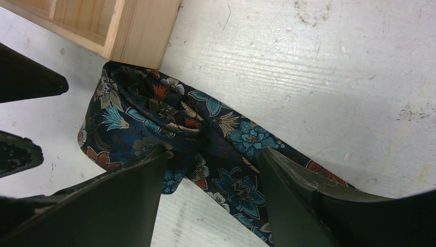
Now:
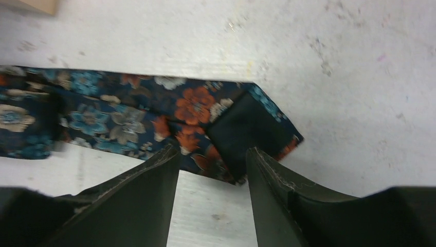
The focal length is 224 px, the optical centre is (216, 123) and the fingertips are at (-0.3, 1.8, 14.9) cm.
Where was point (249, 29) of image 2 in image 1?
[435, 123]
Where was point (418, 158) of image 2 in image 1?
out of view
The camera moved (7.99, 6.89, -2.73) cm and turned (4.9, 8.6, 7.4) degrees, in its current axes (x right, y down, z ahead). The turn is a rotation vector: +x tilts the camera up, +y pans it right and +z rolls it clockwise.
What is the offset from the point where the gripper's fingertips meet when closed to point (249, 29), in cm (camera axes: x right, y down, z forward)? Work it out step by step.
In image 1: (435, 123)
Lens distortion: small
Corrected for the turn = (435, 123) rotated by (-4.9, -8.6, -7.4) degrees = (377, 118)
Parallax in x = 377 - 249 = 128 px
Pixels from centre = 377 - 216 = 161 px
Depth = (focal length * move right - pixels from centre * move ahead) / parallax = (224 * 7.99 - 161 * (-2.73)) / 128 = (1789.76 - (-439.53)) / 128 = 2229.29 / 128 = 17.4 cm
Right of the camera = (x - centre x) * depth / focal length = (249 - 216) * 17.4 / 224 = 2.6 cm
Down from the camera = (y - centre y) * depth / focal length = (29 - 123) * 17.4 / 224 = -7.3 cm
From the fingertips = (right, down, depth) - fingertips = (2.6, -7.3, 17.4) - (-0.3, 1.8, 14.9) = (2.9, -9.1, 2.5) cm
Would closing now pinch that exact spot? no
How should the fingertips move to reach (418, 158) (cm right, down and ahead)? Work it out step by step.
In image 1: out of view, so can't triangulate
Estimated depth ~ 15.0 cm
Right of the camera ~ 13.8 cm
Down from the camera ~ 2.4 cm
From the fingertips = (right, down, depth) - fingertips = (13.8, 2.4, 15.0) - (-0.3, 1.8, 14.9) = (14.1, 0.6, 0.1) cm
Would closing now pinch that exact spot? no
